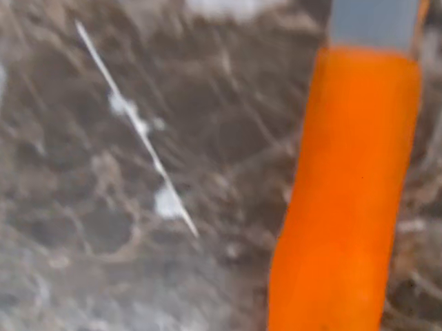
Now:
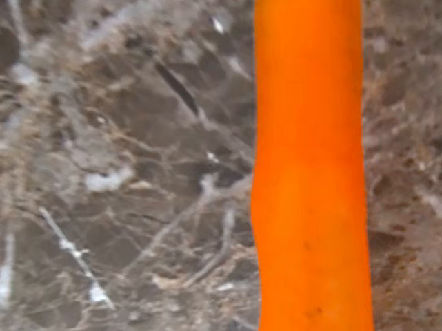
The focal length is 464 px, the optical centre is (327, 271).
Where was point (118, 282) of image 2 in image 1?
[214, 190]
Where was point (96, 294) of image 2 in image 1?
[167, 205]
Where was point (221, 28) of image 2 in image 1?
out of view
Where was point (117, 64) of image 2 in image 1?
out of view
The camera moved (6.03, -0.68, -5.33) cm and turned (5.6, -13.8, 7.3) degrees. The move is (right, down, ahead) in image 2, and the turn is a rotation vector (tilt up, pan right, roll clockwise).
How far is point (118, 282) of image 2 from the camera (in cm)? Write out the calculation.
Match in image 1: (214, 190)
Lens distortion: small, but non-square pixels can throw off triangulation
Depth ~ 13.5 cm
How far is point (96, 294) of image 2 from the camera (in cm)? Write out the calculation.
Match in image 1: (167, 205)
Lens distortion: small, but non-square pixels can throw off triangulation
Depth ~ 13.8 cm
